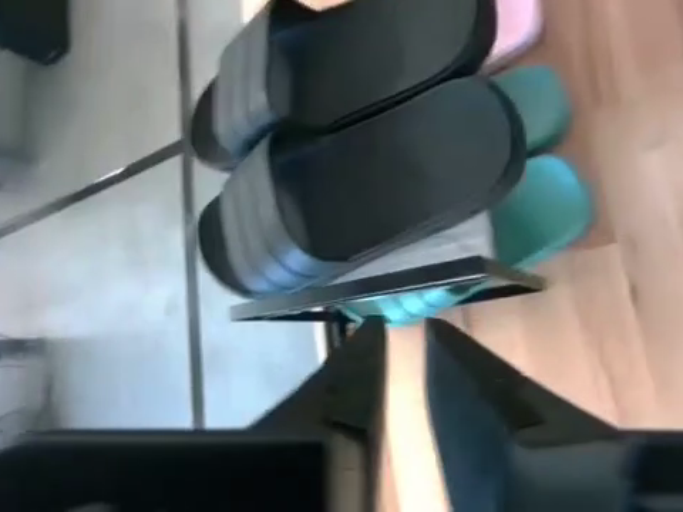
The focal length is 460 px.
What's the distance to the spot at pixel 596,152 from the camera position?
38.4 cm.
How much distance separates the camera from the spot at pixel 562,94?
38.8 cm.
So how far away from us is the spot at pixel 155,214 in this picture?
216.0 cm.
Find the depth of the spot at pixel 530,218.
38.4 cm.
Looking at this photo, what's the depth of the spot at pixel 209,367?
184.4 cm.
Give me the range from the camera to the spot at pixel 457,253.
28.3 cm.
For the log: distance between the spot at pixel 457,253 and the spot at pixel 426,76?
11.1 cm.
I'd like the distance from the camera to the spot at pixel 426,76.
28.1 cm.
